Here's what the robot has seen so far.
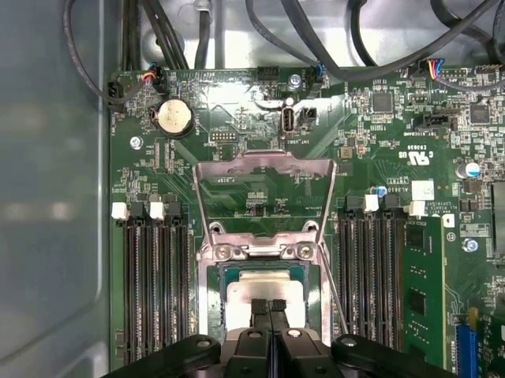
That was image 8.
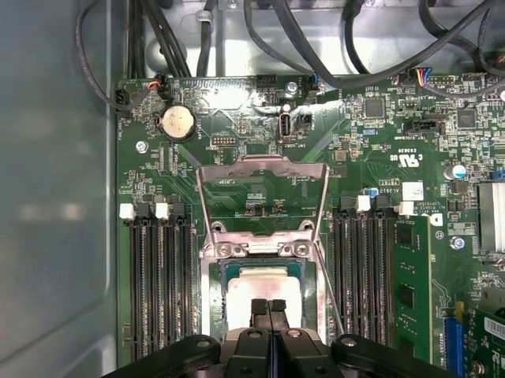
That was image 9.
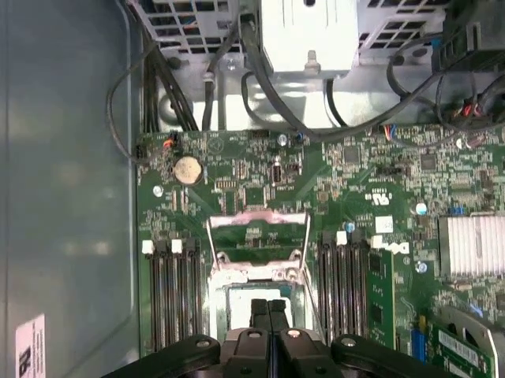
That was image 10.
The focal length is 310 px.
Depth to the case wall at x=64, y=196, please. 14.6 cm
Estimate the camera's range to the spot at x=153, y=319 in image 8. 17.9 cm
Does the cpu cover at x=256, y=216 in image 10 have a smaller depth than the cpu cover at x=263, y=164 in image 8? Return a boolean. false
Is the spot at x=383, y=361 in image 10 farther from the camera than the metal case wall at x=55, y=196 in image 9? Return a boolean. false
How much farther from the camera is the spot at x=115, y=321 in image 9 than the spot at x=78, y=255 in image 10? 3.4 cm
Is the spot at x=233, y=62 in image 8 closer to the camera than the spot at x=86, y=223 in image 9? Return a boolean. false
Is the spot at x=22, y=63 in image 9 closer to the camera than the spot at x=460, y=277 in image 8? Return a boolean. true
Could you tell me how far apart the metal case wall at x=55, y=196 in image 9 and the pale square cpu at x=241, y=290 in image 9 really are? 10.8 cm
